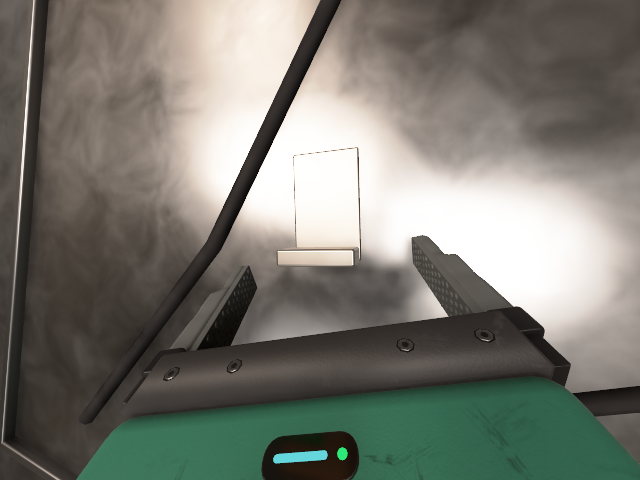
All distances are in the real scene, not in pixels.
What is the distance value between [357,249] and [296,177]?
8.1 centimetres

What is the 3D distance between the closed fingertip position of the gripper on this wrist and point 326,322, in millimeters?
60

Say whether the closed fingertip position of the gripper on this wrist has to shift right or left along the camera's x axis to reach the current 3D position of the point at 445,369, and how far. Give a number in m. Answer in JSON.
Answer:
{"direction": "right", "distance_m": 0.024}

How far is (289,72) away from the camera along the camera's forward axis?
19.0 cm

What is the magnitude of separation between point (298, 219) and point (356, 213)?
0.048 m

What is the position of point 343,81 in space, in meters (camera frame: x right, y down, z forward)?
(0.018, -0.124, 0.186)

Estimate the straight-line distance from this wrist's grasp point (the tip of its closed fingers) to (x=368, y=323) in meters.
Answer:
0.062

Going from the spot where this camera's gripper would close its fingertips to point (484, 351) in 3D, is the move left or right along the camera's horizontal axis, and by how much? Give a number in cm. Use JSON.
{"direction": "right", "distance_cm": 3.4}

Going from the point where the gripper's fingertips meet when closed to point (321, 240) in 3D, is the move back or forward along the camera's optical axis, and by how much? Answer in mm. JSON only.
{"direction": "forward", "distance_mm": 27}

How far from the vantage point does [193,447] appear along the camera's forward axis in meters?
0.052

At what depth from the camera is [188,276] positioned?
0.727 ft

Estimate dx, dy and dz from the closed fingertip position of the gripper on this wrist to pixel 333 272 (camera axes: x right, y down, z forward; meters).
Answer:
(0.004, 0.010, 0.028)

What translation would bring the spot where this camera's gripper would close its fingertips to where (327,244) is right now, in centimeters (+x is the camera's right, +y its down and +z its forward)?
(-0.1, -1.3, 2.6)

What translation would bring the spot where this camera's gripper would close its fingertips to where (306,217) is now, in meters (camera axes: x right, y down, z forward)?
(-0.018, -0.035, 0.030)

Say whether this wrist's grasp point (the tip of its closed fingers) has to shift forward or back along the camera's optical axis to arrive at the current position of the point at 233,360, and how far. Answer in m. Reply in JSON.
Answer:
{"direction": "back", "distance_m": 0.091}

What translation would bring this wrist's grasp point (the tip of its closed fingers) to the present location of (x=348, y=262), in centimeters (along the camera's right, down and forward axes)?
(1.1, -0.2, -1.6)

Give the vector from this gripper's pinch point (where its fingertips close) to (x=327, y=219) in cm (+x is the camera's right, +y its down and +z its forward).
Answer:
(-0.1, -3.3, 2.5)

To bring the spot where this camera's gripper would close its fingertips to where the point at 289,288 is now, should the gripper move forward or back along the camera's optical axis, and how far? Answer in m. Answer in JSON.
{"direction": "forward", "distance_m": 0.039}

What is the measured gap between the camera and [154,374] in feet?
0.245

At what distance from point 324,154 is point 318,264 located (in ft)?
0.298
